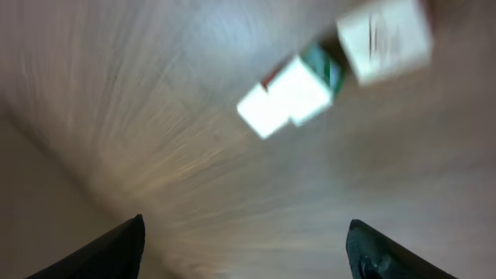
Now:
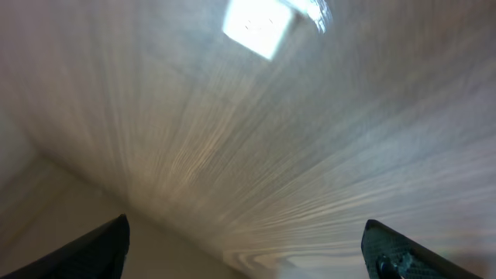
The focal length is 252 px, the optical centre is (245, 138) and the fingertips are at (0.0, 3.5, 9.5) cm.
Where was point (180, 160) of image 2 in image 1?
[156, 169]
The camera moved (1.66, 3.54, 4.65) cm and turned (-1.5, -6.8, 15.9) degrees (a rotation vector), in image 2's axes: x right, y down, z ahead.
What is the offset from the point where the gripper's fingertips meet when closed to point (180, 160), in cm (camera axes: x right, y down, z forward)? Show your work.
In image 1: (156, 169)
Lens distortion: small
Corrected for the turn = (156, 169) rotated by (1.5, 6.8, -15.9) degrees = (199, 180)
Disparity in y = 180 - 160 = 20 px
Pixels from centre = 180 - 138 = 42 px
Depth = (focal length * move down - pixels from centre * move ahead) / disparity = (252 * 3.54 - 42 * 4.65) / 20 = (892.08 - 195.3) / 20 = 696.78 / 20 = 34.8 cm
Right of the camera = (x - centre x) * depth / focal length = (180 - 245) * 34.8 / 252 = -9.0 cm
Down from the camera = (y - centre y) * depth / focal length = (160 - 138) * 34.8 / 252 = 3.0 cm
Offset = (right, down, depth) - fingertips = (-9.0, 3.0, 34.8) - (0.0, 3.5, 9.5) = (-9.0, -0.5, 25.3) cm
Between the fingers? no
